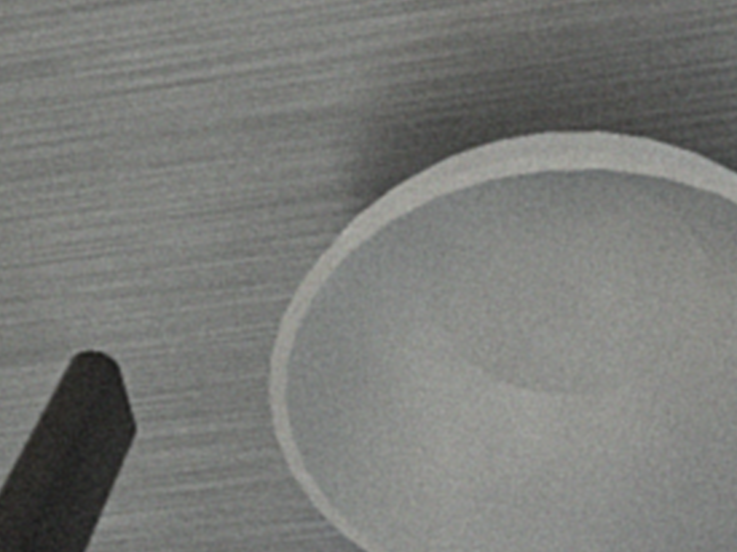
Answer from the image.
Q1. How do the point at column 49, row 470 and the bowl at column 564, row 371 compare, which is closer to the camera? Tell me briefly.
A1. Pretty sure it's the point at column 49, row 470.

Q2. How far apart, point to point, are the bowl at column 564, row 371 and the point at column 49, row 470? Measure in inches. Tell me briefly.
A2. Just about 5.6 inches.

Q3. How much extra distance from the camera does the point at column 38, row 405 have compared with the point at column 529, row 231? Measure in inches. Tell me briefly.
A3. The gap is 2.2 inches.

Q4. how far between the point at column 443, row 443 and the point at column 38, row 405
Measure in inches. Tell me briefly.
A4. ~4.0 inches

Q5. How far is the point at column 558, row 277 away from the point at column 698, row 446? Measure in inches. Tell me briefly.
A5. Somewhere around 2.0 inches.

